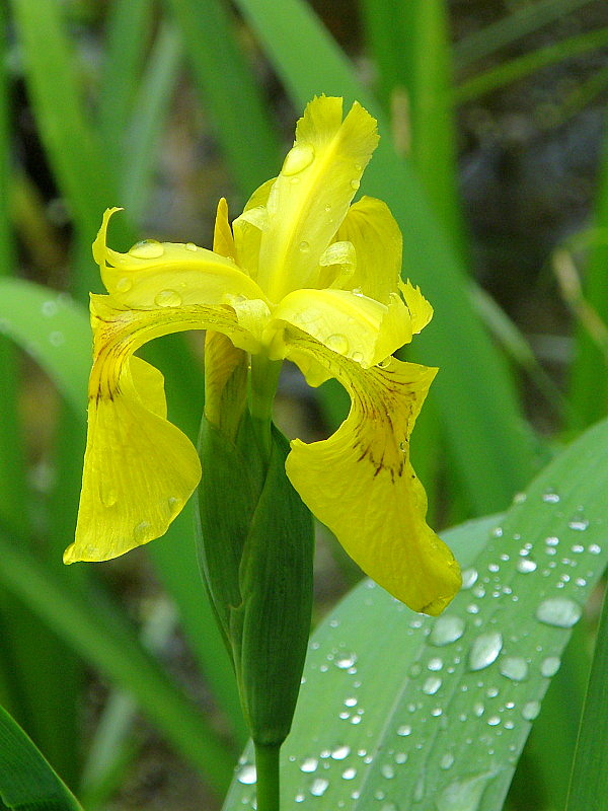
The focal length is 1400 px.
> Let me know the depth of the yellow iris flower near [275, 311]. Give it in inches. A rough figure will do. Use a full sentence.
The yellow iris flower near [275, 311] has a depth from the camera of 10 inches.
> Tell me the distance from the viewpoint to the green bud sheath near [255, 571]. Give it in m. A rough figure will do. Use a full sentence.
Relative to the camera, the green bud sheath near [255, 571] sits at a depth of 0.27 metres.
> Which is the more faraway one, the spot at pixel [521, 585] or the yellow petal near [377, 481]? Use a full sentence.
Of the two, the spot at pixel [521, 585] and the yellow petal near [377, 481], the farther is the spot at pixel [521, 585].
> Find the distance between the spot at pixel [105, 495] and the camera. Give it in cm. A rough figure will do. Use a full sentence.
In camera coordinates, the spot at pixel [105, 495] has a depth of 25 centimetres.
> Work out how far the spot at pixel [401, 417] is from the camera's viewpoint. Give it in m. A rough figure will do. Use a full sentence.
From the lens, the spot at pixel [401, 417] is about 0.25 metres away.
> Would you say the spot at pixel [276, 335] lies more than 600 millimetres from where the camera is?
no
